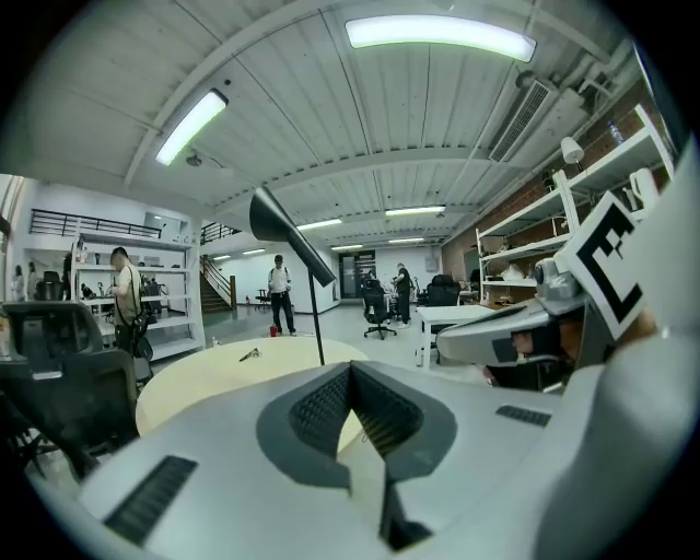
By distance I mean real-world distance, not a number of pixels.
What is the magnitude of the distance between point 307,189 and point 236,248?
3.571 m

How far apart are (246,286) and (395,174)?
561.6cm

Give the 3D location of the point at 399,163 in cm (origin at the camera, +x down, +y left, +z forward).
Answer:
(-166.2, -70.6, 199.3)

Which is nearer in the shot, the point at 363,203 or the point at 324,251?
the point at 363,203

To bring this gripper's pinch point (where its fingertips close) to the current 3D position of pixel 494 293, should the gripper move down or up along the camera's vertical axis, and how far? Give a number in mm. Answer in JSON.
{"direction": "down", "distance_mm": 181}

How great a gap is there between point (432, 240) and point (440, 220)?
654 mm

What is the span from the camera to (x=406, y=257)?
16.589 ft

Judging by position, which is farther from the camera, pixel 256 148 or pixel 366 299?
pixel 366 299

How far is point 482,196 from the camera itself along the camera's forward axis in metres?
2.911

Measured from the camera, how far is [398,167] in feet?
7.697

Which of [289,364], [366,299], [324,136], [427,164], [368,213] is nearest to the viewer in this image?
[289,364]

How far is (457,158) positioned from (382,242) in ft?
11.295

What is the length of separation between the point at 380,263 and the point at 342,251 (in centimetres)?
133.8

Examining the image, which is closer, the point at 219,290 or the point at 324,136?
the point at 324,136

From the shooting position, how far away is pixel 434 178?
2569 mm

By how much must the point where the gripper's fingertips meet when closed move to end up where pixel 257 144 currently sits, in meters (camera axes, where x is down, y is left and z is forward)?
(-1.824, 1.201, 1.508)

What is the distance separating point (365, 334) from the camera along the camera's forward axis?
3384 mm

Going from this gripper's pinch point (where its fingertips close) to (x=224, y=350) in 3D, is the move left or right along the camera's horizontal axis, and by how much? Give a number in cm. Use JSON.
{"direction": "left", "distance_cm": 75.5}

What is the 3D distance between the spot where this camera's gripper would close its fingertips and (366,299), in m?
3.147

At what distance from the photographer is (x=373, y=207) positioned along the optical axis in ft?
12.600

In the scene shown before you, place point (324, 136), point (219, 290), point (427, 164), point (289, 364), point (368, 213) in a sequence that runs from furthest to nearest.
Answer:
point (219, 290), point (368, 213), point (427, 164), point (324, 136), point (289, 364)

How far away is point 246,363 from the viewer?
68.3cm

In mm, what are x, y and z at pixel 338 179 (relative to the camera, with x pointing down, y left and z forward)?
(-1807, 198, 2676)

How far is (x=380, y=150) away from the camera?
1.954 m

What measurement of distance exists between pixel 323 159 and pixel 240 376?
2.692 m

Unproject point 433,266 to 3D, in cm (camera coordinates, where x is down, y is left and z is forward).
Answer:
(-46.2, -262.1, 482.4)

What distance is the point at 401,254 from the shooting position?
200.18 inches
